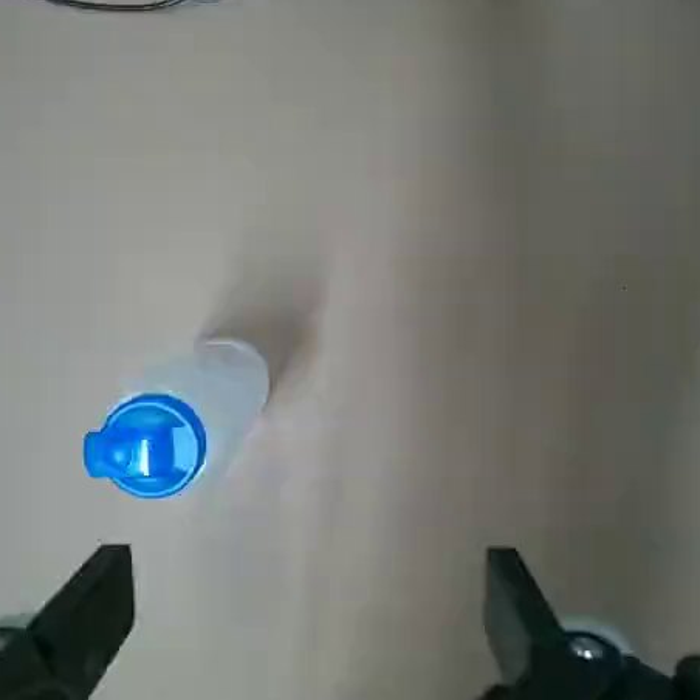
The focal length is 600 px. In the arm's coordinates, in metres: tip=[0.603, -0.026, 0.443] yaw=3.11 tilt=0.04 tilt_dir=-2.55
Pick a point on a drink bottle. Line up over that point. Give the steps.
Drink bottle: at (166, 439)
Where the gripper would land: (328, 367)
Offset right in the picture: about -0.095 m
Offset up in the picture: about -0.015 m
Picture right, in the arm's axes = (cos(yaw), sin(yaw)) = (cos(3.11), sin(3.11)) = (-1.000, 0.032)
Picture up, in the arm's axes = (-sin(yaw), cos(yaw)) = (-0.032, -1.000)
Move = offset right * picture right + offset up * picture up = -0.095 * (-1.000, 0.032) + (-0.015) * (-0.032, -1.000) = (0.095, 0.012) m
Target = tip + move = (0.603, -0.026) + (0.095, 0.012) = (0.698, -0.014) m
Length of the move = sqrt(0.095^2 + 0.012^2) = 0.096 m
Lined up before moving (within 0.02 m)? 0.096 >= 0.02, so no
